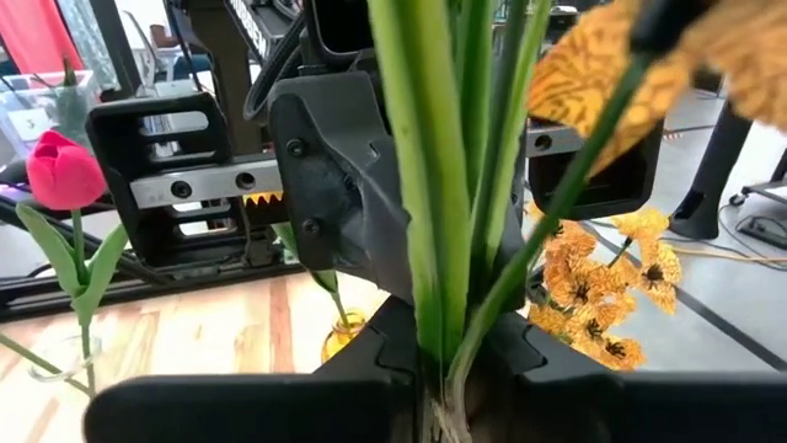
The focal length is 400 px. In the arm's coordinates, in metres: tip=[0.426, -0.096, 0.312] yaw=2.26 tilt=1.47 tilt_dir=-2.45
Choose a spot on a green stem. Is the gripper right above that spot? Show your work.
Green stem: pixel (47, 364)
Where the gripper would land: below the image
Gap right in the image: about -0.287 m
Gap up in the image: about 0.137 m
Image right, in the arm's axes = (cos(yaw), sin(yaw)) = (cos(2.26), sin(2.26)) = (-0.636, 0.772)
Image up, in the arm's axes = (-sin(yaw), cos(yaw)) = (-0.772, -0.636)
Move = gap right * image right + gap up * image up = -0.287 * (-0.636, 0.772) + 0.137 * (-0.772, -0.636) = (0.077, -0.309) m
New position = tip + move = (0.426, -0.096) + (0.077, -0.309) = (0.503, -0.405) m
Length of the move = sqrt(0.077^2 + (-0.309)^2) = 0.318 m
Lined up (within 0.02 m)? 0.318 >= 0.02, so no
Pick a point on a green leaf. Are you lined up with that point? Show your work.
Green leaf: pixel (51, 240)
Where the gripper would land: below the image
Gap right in the image: about -0.227 m
Gap up in the image: about 0.124 m
Image right, in the arm's axes = (cos(yaw), sin(yaw)) = (cos(2.26), sin(2.26)) = (-0.636, 0.772)
Image up, in the arm's axes = (-sin(yaw), cos(yaw)) = (-0.772, -0.636)
Move = gap right * image right + gap up * image up = -0.227 * (-0.636, 0.772) + 0.124 * (-0.772, -0.636) = (0.049, -0.254) m
New position = tip + move = (0.426, -0.096) + (0.049, -0.254) = (0.475, -0.350) m
Length of the move = sqrt(0.049^2 + (-0.254)^2) = 0.259 m
Lined up (within 0.02 m)? 0.259 >= 0.02, so no
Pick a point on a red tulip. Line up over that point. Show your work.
Red tulip: pixel (64, 170)
Where the gripper would land: below the image
Gap right in the image: about -0.193 m
Gap up in the image: about 0.115 m
Image right, in the arm's axes = (cos(yaw), sin(yaw)) = (cos(2.26), sin(2.26)) = (-0.636, 0.772)
Image up, in the arm's axes = (-sin(yaw), cos(yaw)) = (-0.772, -0.636)
Move = gap right * image right + gap up * image up = -0.193 * (-0.636, 0.772) + 0.115 * (-0.772, -0.636) = (0.034, -0.222) m
New position = tip + move = (0.426, -0.096) + (0.034, -0.222) = (0.460, -0.318) m
Length of the move = sqrt(0.034^2 + (-0.222)^2) = 0.225 m
Lined up before moving (within 0.02 m)? 0.225 >= 0.02, so no
